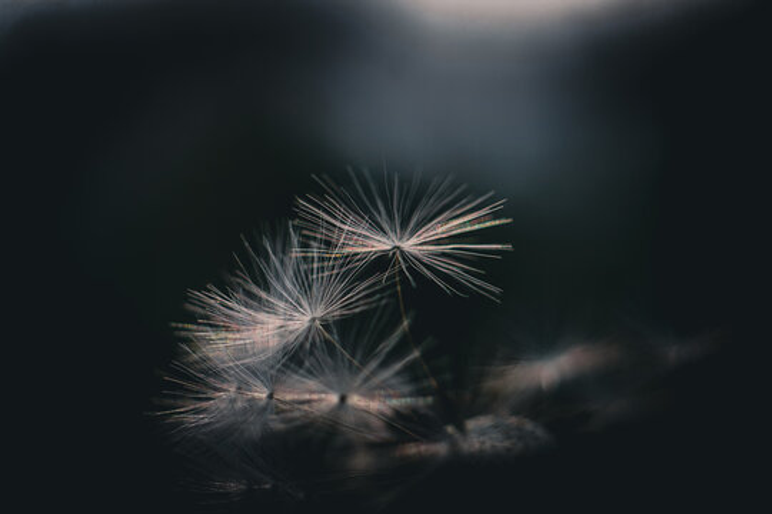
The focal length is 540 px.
the thin stem seen at [408, 329] distance from viewpoint (mm) ... 33
distance camera to the dandelion seed seen at [406, 227] (mm) ... 35
